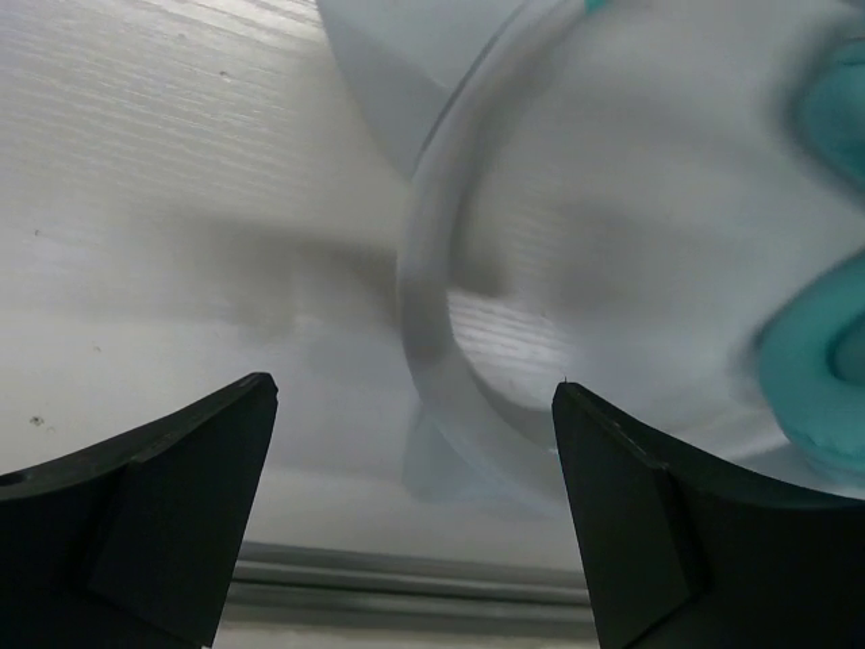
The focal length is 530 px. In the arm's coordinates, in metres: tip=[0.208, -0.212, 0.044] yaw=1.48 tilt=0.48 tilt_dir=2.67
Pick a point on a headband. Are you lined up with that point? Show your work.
Headband: at (422, 290)
Going straight down, the gripper lands at: (396, 336)
Gap right in the picture ≈ 0.010 m
Gap up in the picture ≈ 0.016 m
Picture right, in the arm's axes = (cos(yaw), sin(yaw)) = (cos(1.48), sin(1.48)) = (0.091, 0.996)
Picture up, in the arm's axes = (-sin(yaw), cos(yaw)) = (-0.996, 0.091)
Move = gap right × picture right + gap up × picture up = 0.010 × (0.091, 0.996) + 0.016 × (-0.996, 0.091) = (-0.015, 0.011) m
Goal = tip + move = (0.208, -0.212) + (-0.015, 0.011) = (0.193, -0.201) m
Length of the move = √((-0.015)² + 0.011²) = 0.019 m
Lined up (within 0.02 m)? 0.019 < 0.02, so yes
